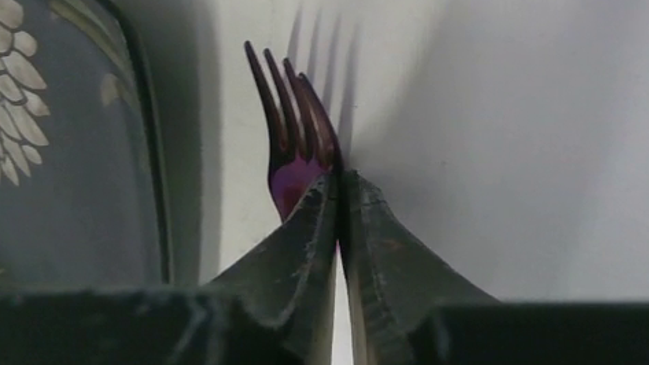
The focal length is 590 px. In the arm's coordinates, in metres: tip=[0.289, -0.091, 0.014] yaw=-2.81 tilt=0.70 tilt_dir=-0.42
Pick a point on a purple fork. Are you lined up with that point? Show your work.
Purple fork: pixel (303, 139)
Spot straight below the gripper: (348, 181)
Offset right in the picture ≈ -0.013 m
Offset up in the picture ≈ 0.009 m
Picture right, in the arm's axes = (cos(yaw), sin(yaw)) = (cos(-2.81), sin(-2.81)) = (-0.946, -0.326)
Picture up, in the arm's axes = (-sin(yaw), cos(yaw)) = (0.326, -0.946)
Move = offset right × picture right + offset up × picture up = -0.013 × (-0.946, -0.326) + 0.009 × (0.326, -0.946) = (0.015, -0.004) m
Goal = tip + move = (0.289, -0.091) + (0.015, -0.004) = (0.304, -0.095) m
Length of the move = √(0.015² + (-0.004)²) = 0.016 m
Lined up (within 0.02 m)? 0.016 < 0.02, so yes
